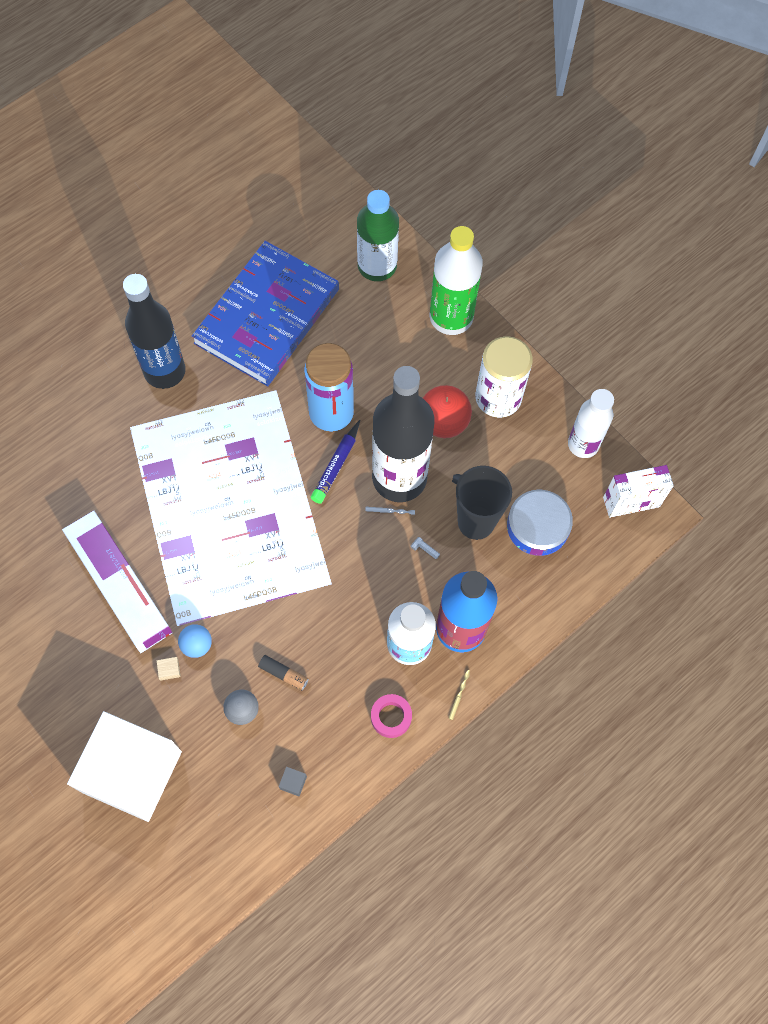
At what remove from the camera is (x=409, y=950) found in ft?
6.97

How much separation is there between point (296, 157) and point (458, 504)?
0.65 m

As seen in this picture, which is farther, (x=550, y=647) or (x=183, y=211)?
(x=183, y=211)

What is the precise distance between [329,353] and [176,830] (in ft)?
2.06

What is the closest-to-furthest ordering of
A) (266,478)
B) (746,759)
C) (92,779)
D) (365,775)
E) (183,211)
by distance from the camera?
(92,779) → (365,775) → (266,478) → (183,211) → (746,759)

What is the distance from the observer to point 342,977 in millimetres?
2108

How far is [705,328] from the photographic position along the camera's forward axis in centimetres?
256.9

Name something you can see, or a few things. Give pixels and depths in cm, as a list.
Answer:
- can (539, 522): 159.2 cm

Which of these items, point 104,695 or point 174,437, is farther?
point 174,437

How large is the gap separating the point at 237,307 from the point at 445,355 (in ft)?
1.00

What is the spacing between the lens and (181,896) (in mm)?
1454

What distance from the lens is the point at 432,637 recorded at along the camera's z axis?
4.861ft

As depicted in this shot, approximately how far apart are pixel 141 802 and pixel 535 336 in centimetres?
148.5

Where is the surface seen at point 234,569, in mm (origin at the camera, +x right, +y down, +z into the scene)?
(-200, 77, 1599)

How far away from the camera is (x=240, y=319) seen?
170.5 cm

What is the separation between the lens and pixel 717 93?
2.79 metres

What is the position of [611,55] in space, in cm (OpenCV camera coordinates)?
(53.5, -107.4, 282.0)

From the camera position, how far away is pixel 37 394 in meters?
1.69
